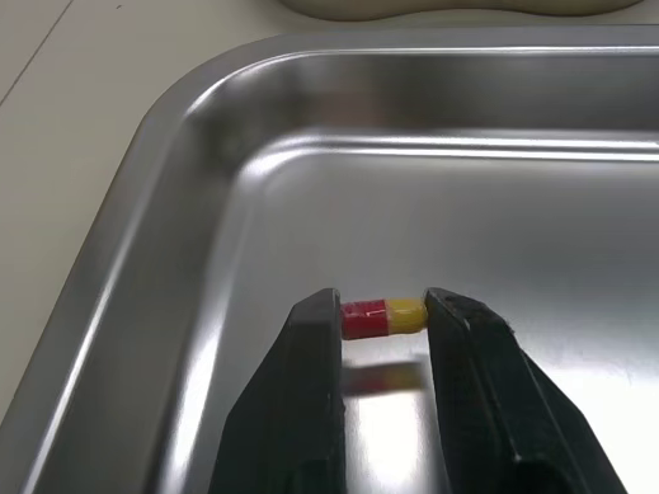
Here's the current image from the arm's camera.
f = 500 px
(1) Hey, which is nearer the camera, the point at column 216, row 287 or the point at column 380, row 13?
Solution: point at column 216, row 287
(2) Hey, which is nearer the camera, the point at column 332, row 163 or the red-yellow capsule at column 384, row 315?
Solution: red-yellow capsule at column 384, row 315
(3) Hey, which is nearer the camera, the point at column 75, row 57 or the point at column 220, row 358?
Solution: point at column 220, row 358
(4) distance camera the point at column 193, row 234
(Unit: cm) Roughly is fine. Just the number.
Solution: 14
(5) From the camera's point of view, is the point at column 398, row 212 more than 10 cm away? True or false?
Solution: true
